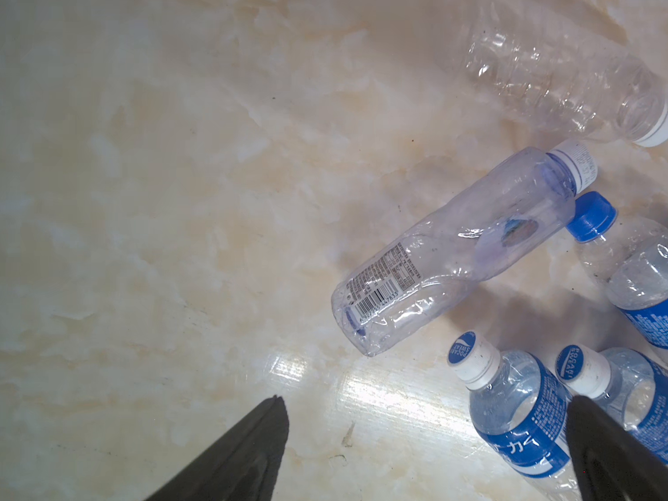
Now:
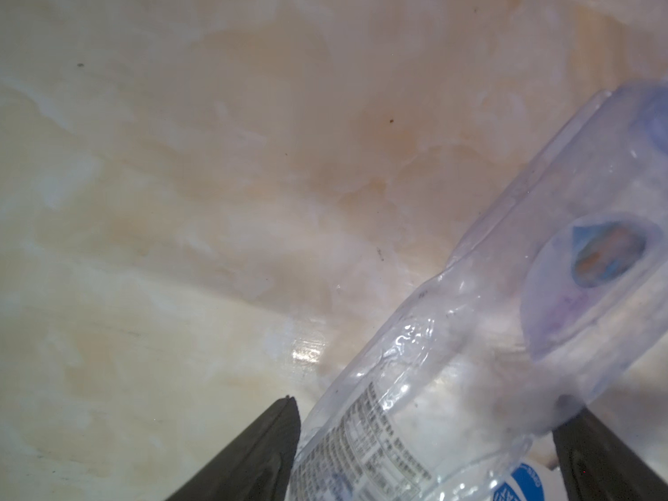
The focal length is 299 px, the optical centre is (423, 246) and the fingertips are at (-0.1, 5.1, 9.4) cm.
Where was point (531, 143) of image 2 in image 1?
[479, 159]
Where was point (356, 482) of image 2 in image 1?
[386, 276]
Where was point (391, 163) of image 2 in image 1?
[410, 161]
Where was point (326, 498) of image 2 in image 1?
[369, 284]
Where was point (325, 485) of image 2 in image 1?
[370, 279]
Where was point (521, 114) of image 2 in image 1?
[476, 145]
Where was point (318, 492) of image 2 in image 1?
[365, 282]
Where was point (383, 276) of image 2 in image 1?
[399, 219]
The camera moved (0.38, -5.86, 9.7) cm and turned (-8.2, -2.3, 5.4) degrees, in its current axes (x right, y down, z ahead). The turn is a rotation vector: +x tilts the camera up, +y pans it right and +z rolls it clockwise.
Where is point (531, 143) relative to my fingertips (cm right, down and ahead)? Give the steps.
In image 1: (479, 159)
Lens distortion: small
With the camera's turn undone = (479, 159) rotated by (8.2, 2.3, -5.4) degrees = (484, 103)
Disparity in x = 484 - 531 = -47 px
Pixels from centre = 484 - 423 = 61 px
Depth = (focal length × move right - pixels from centre × move ahead) / disparity = (299 × 0.38 - 61 × 9.7) / (-47) = (113.62 - 591.7) / (-47) = -478.08 / (-47) = 10.2 cm
Right of the camera ≈ 3.7 cm
Down from the camera ≈ -3.3 cm
Offset = (right, down, depth) - fingertips = (3.7, -3.3, 10.2) - (-0.1, 5.1, 9.4) = (3.8, -8.4, 0.8) cm
Between the fingers? no
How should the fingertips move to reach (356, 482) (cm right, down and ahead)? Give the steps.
In image 1: (386, 276)
Lens distortion: small
With the camera's turn undone = (386, 276) rotated by (8.2, 2.3, -5.4) degrees = (399, 236)
Disparity in y = 236 - 482 = -246 px
Pixels from centre = 236 - 246 = -10 px
Depth = (focal length × move down - pixels from centre × move ahead) / disparity = (299 × (-5.86) - (-10) × 9.7) / (-246) = (-1752.14 - (-97)) / (-246) = -1655.14 / (-246) = 6.7 cm
Right of the camera ≈ -1.5 cm
Down from the camera ≈ 5.0 cm
Offset = (right, down, depth) - fingertips = (-1.5, 5.0, 6.7) - (-0.1, 5.1, 9.4) = (-1.4, -0.1, -2.7) cm
Between the fingers? maybe
